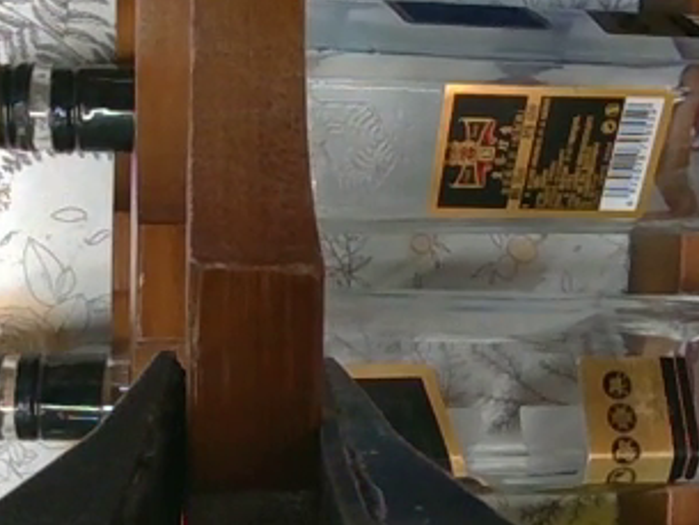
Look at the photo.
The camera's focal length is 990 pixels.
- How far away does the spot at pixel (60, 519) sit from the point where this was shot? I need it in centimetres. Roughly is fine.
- It's 8 centimetres away.
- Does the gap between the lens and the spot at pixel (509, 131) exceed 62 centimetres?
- no
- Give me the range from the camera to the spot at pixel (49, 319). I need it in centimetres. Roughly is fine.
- It's about 36 centimetres away.
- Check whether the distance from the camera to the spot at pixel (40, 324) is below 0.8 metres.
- yes
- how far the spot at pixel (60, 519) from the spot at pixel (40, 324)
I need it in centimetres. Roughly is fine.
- Somewhere around 29 centimetres.
